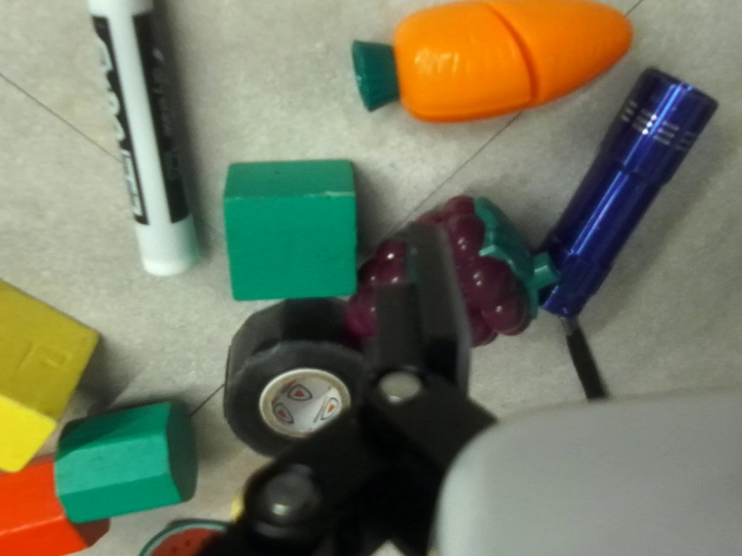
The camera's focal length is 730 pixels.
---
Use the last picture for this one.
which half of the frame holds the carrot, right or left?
right
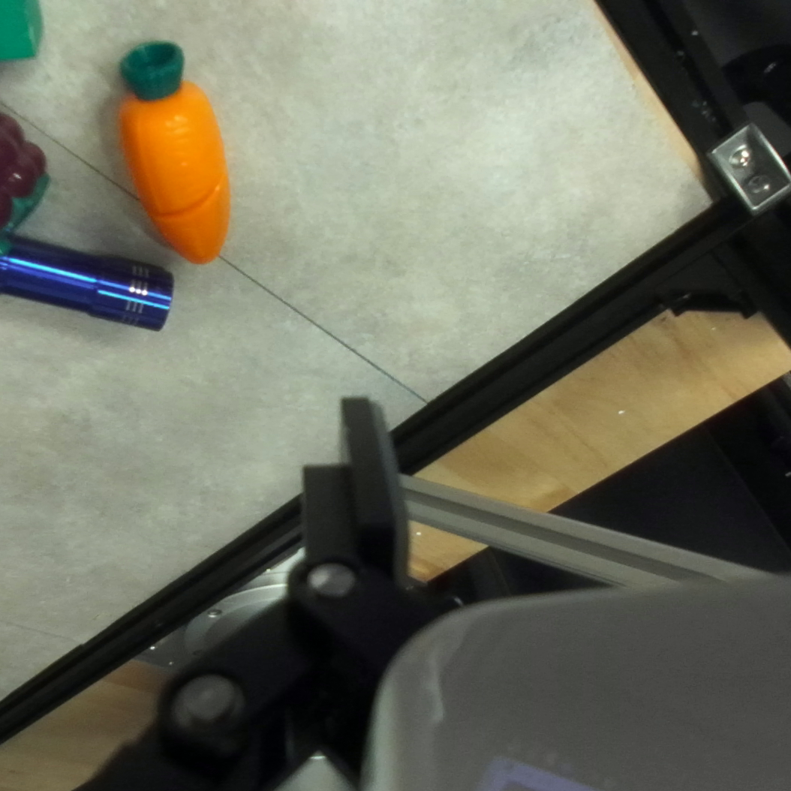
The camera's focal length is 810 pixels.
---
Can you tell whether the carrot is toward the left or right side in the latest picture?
left
